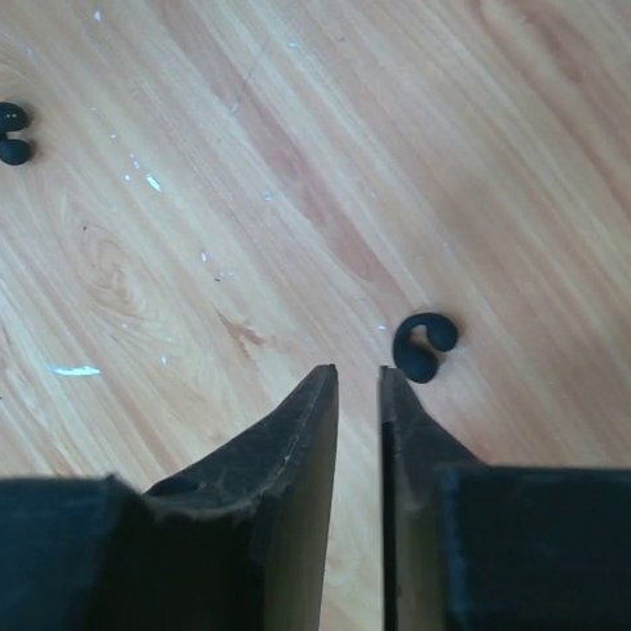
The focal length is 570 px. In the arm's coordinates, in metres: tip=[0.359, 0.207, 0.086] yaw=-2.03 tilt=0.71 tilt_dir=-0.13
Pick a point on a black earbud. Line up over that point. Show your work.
Black earbud: at (3, 115)
Going straight down, the gripper lands at: (411, 322)
Offset right in the image ≈ -0.179 m
Offset up in the image ≈ 0.084 m
Image right, in the arm's axes = (cos(yaw), sin(yaw)) = (cos(-2.03), sin(-2.03)) = (-0.443, -0.896)
Image up, in the arm's axes = (-sin(yaw), cos(yaw)) = (0.896, -0.443)
Move = offset right · image right + offset up · image up = -0.179 · (-0.443, -0.896) + 0.084 · (0.896, -0.443) = (0.155, 0.123) m
Goal = tip + move = (0.359, 0.207) + (0.155, 0.123) = (0.514, 0.330) m
Distance to move = √(0.155² + 0.123²) = 0.198 m
Lined up already (within 0.02 m)? 0.198 ≥ 0.02, so no
